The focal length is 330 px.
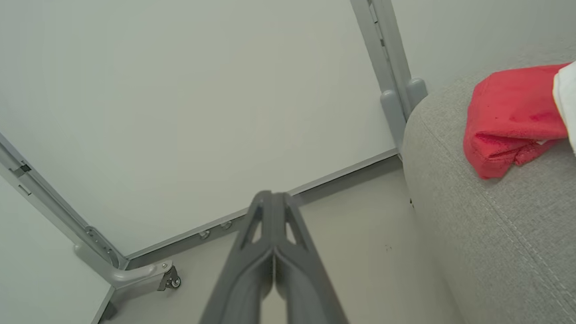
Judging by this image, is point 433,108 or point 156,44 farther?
point 156,44

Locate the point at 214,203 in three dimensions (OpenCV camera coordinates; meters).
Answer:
(-0.222, 0.125, 0.961)

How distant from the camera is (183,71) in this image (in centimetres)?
77.4

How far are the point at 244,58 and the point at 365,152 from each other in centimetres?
39.7

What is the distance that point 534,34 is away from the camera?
0.750m

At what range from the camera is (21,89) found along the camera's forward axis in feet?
2.527

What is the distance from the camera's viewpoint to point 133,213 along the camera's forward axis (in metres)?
0.969

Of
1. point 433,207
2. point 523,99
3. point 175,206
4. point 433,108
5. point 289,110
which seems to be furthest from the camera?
point 175,206

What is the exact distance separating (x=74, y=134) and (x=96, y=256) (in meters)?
0.355

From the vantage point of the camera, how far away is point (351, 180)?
97.6 cm

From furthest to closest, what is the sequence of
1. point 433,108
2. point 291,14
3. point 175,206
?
point 175,206
point 291,14
point 433,108

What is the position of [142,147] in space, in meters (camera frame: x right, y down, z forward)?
(-0.399, -0.040, 0.865)

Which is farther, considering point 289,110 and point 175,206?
point 175,206

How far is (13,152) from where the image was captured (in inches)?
33.13

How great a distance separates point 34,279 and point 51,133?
38.2cm

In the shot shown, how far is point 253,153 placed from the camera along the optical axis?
2.902 feet

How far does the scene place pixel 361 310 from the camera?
24.89 inches

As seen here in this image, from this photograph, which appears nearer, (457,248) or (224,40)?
(457,248)

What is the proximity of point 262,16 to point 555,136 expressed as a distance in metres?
0.607

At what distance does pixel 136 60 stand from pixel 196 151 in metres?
0.269

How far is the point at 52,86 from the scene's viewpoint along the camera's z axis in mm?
772

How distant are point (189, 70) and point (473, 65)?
65.9 centimetres

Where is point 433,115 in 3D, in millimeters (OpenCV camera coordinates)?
(193, -61, 452)
